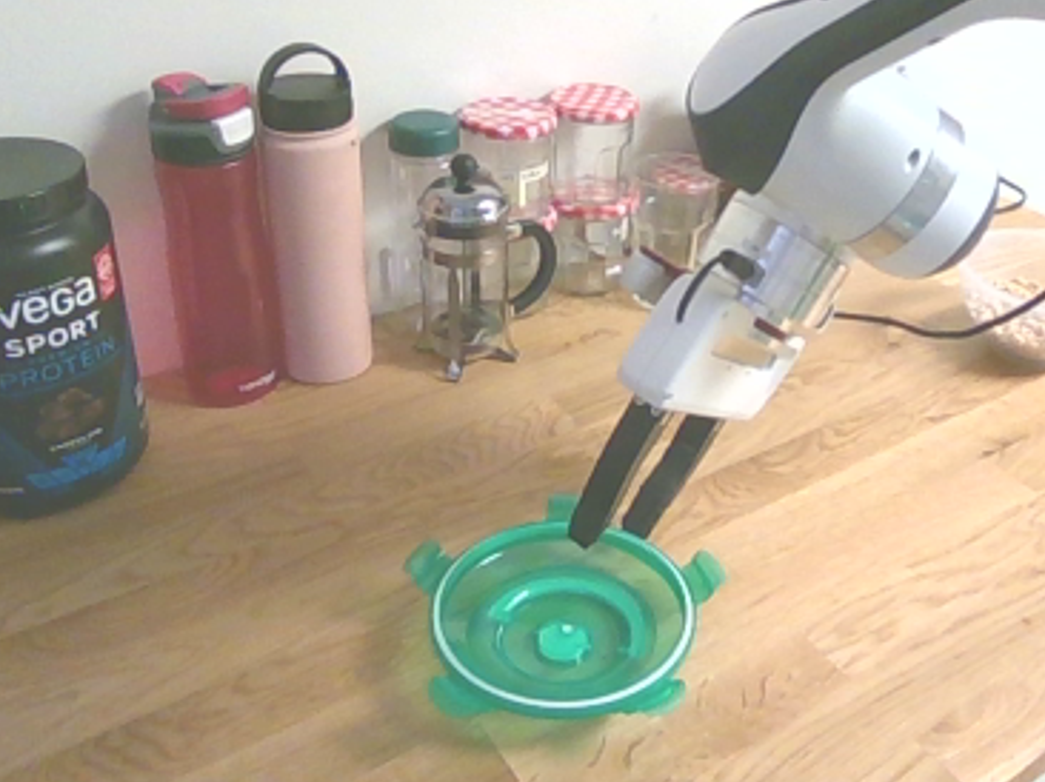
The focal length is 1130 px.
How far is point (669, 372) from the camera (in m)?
0.619
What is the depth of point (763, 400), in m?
0.788
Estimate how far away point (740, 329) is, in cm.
67.4
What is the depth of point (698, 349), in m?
0.629
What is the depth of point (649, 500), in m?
0.754
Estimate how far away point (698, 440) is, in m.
0.751
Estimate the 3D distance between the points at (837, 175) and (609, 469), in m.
0.228
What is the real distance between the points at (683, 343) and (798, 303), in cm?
9.3
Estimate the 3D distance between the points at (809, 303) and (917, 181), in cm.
12.9
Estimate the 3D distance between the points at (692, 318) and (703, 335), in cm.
1.2
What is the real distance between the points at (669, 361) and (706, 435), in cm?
14.6
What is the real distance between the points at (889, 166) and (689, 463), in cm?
27.2
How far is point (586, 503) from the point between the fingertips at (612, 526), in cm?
5.2
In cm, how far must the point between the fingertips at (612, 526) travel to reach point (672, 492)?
5.2
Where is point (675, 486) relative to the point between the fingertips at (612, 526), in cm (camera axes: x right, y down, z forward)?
4.0, -1.8, 3.3
